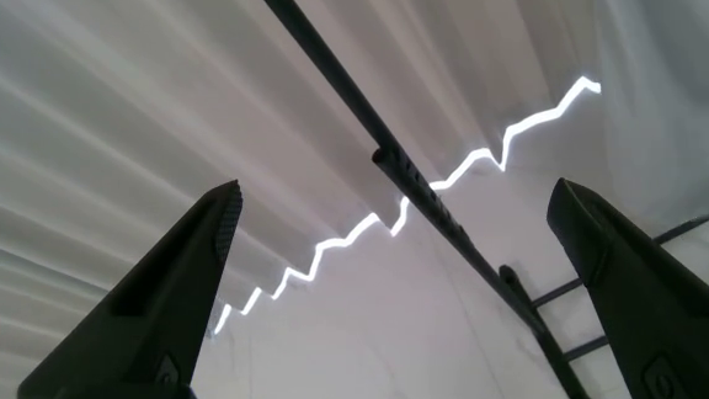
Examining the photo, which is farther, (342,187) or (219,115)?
(342,187)

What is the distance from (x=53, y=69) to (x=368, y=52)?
706 mm

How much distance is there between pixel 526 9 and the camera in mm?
1086

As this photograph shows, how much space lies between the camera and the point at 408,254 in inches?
51.71

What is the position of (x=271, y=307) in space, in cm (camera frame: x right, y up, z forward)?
(-31.3, -40.7, 151.4)

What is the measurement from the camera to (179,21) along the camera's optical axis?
33.57 inches

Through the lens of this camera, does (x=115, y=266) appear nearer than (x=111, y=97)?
No

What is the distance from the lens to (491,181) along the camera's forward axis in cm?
128.5

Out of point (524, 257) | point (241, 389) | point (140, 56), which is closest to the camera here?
point (140, 56)

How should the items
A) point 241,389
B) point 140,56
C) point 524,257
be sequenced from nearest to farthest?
1. point 140,56
2. point 524,257
3. point 241,389

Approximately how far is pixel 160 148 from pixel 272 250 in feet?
1.753

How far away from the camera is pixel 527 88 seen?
1.247m

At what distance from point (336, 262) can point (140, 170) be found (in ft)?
2.320

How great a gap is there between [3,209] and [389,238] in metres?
1.080

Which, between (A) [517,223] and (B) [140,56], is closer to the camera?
(B) [140,56]

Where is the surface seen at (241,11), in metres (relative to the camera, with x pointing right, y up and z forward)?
(-0.248, 0.414, 0.890)

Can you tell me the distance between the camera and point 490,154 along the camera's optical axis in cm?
130.6

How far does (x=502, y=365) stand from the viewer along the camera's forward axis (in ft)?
3.210

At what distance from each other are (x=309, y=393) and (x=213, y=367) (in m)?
0.480

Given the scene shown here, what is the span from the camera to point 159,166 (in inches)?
41.95

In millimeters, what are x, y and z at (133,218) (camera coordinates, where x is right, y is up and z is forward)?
(-629, -55, 1148)

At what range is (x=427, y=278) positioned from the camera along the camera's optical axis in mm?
1224

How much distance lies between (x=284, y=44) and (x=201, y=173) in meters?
0.428
